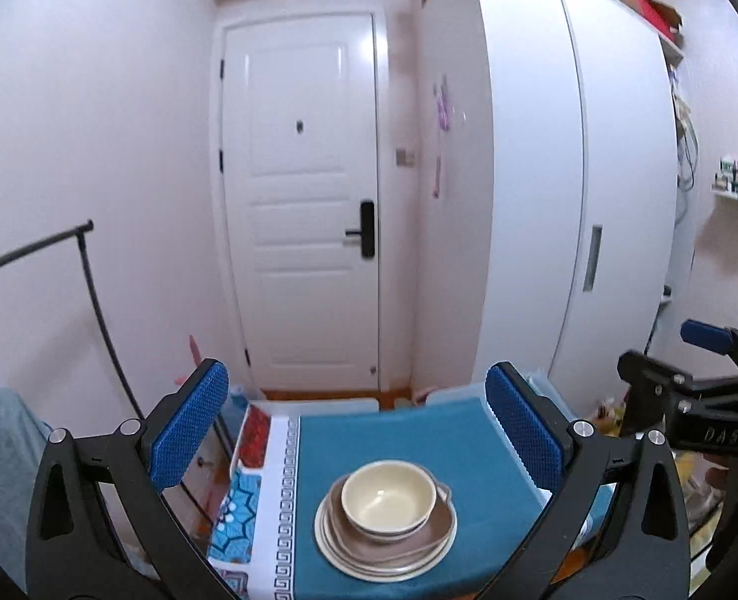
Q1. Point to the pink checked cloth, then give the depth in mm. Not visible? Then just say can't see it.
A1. can't see it

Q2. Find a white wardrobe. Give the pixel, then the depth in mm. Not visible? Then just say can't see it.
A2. (582, 193), 674 mm

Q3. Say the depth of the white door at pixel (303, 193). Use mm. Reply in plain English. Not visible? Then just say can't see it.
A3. 1319 mm from the camera.

